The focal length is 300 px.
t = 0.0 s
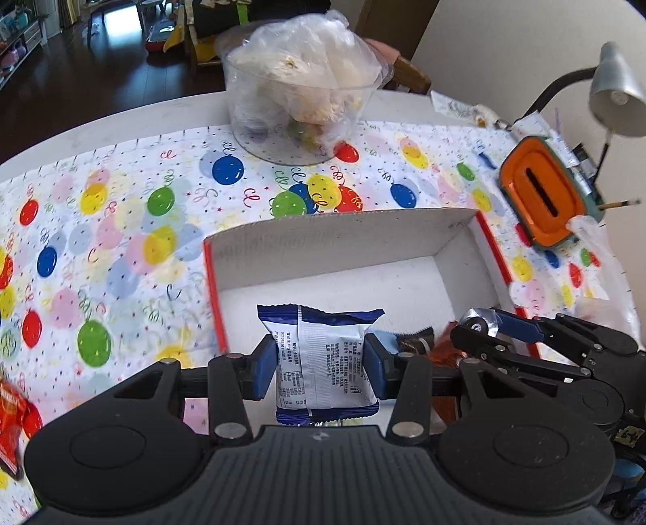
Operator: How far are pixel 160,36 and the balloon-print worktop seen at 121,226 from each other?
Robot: 243.1 centimetres
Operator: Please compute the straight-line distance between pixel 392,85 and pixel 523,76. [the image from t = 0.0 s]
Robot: 40.8 centimetres
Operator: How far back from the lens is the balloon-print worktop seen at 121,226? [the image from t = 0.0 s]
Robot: 31.3 centimetres
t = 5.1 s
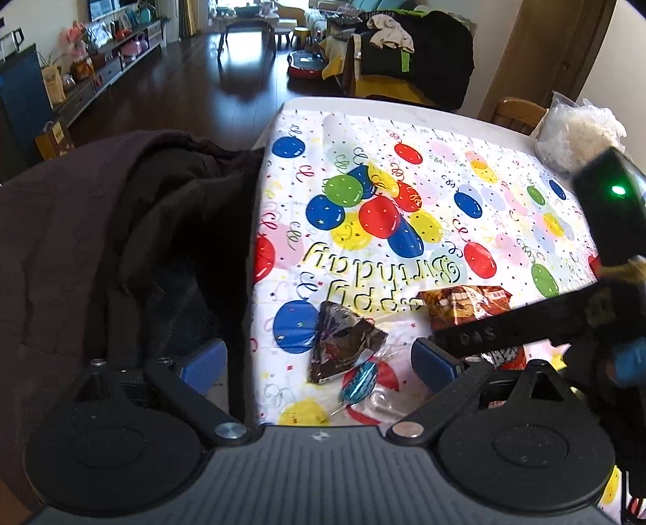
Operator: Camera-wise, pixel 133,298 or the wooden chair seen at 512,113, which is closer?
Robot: Pixel 133,298
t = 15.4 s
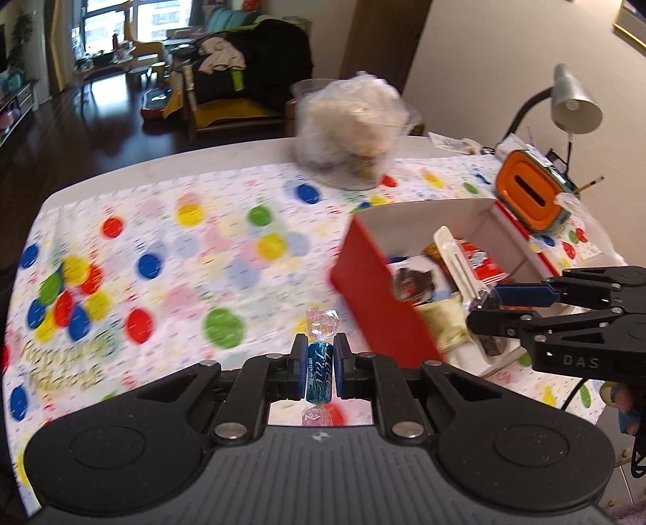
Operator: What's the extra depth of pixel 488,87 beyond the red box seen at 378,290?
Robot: 51.6 centimetres
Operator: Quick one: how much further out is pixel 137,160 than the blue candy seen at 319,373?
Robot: 155.7 centimetres
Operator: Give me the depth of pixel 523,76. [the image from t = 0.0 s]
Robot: 58.3 centimetres
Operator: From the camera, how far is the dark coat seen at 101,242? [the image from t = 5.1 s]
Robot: 15.4 centimetres
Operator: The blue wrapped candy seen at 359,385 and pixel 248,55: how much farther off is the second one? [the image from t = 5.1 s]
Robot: 236.7 centimetres
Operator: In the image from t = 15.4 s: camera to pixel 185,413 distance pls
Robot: 6.3 centimetres
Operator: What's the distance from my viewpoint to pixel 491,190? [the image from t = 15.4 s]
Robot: 66.3 centimetres
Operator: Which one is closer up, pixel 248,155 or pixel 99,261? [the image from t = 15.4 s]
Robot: Pixel 99,261
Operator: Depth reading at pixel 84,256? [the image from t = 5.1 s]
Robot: 14.6 centimetres
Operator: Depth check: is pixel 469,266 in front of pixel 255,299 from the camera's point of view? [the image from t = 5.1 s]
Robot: No
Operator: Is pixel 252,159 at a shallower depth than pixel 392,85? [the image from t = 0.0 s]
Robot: Yes
